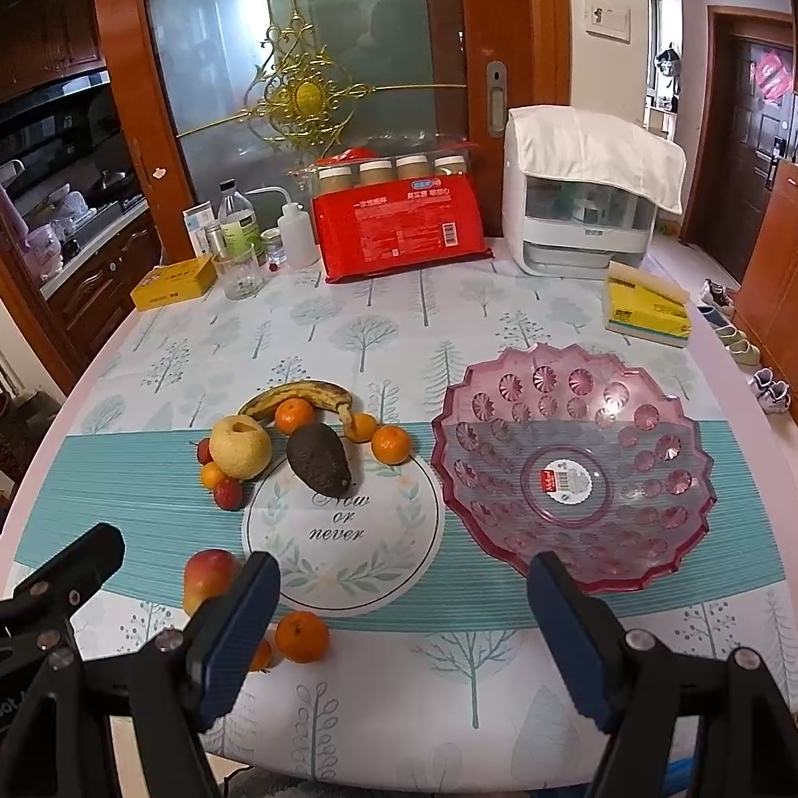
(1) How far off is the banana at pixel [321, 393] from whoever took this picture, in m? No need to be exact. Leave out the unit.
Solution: 0.45
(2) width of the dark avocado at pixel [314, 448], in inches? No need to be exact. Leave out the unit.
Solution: 2
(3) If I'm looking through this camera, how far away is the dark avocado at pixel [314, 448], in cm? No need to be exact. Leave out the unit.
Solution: 38
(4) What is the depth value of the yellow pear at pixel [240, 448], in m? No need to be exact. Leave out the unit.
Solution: 0.38
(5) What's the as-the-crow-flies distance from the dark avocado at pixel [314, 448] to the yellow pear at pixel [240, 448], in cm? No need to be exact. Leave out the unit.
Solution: 8
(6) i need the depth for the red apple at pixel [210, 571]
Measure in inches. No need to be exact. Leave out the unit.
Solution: 12
